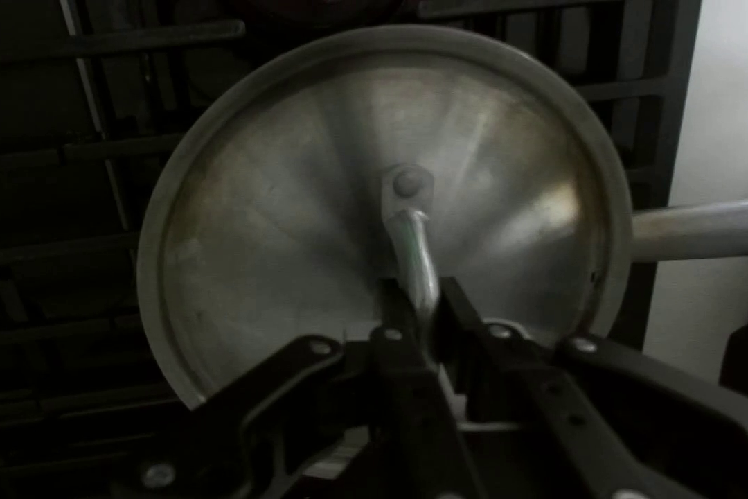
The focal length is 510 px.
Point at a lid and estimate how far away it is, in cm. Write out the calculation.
Pixel: (265, 255)
Endpoints: (140, 241), (617, 158)
Apparent size = √((617 − 140)² + (241 − 158)²) = 484 px
Physical size ≈ 17.3 cm
Depth = focal length × physical size ÷ apparent size = 510 × 17.3 ÷ 484 = 18.2 cm
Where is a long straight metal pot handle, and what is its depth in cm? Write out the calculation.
Pixel: (702, 231)
Endpoints: (697, 205), (701, 257)
Apparent size = √((701 − 697)² + (257 − 205)²) = 52 px
Physical size ≈ 2.1 cm
Depth = focal length × physical size ÷ apparent size = 510 × 2.1 ÷ 52 = 20.6 cm
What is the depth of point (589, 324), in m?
0.20
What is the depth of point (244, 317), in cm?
19.9
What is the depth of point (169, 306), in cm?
19.8
